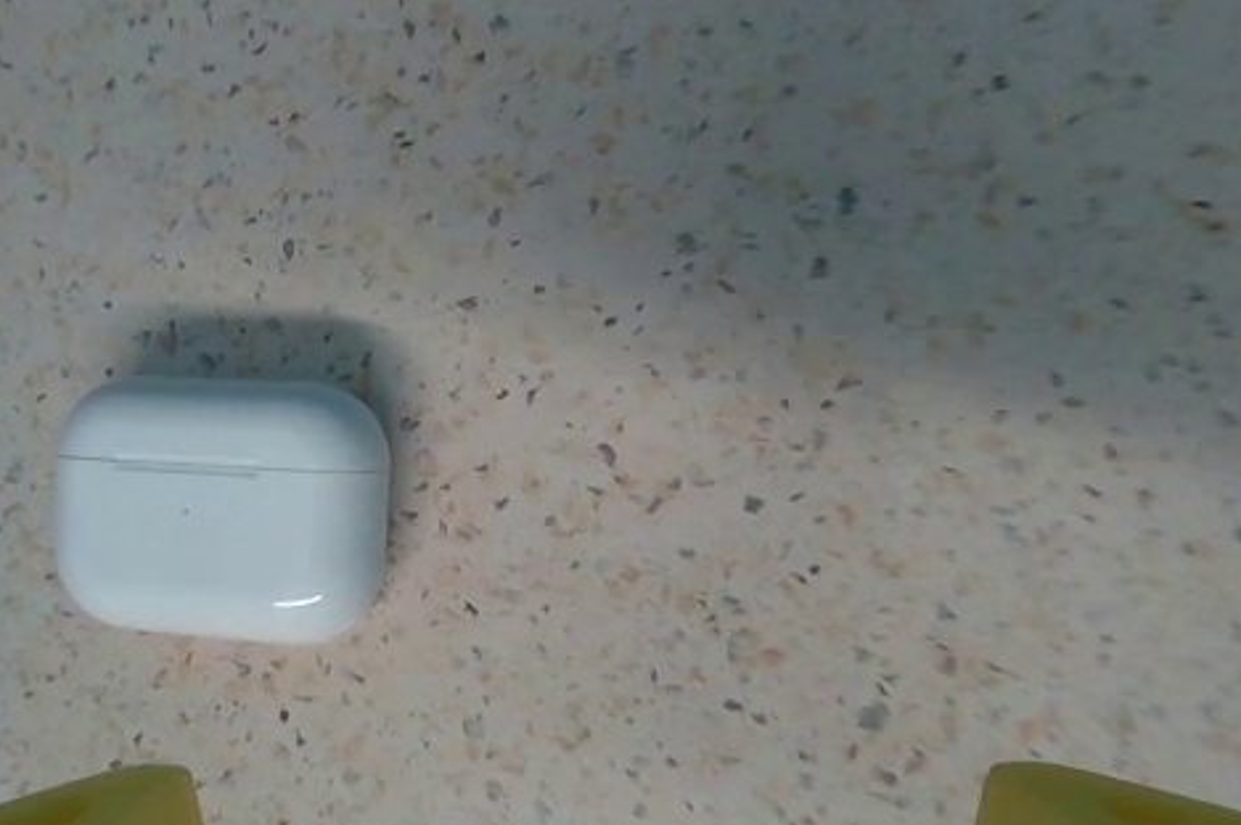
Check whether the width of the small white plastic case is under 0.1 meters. yes
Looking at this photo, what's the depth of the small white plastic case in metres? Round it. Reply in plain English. The depth is 0.17 meters.
